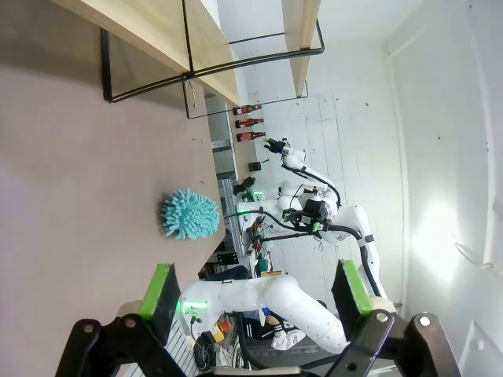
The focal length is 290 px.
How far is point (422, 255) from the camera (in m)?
2.75
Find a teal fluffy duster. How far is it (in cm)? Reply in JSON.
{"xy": [191, 215], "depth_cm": 61.0}
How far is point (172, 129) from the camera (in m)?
0.69
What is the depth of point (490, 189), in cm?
161.5
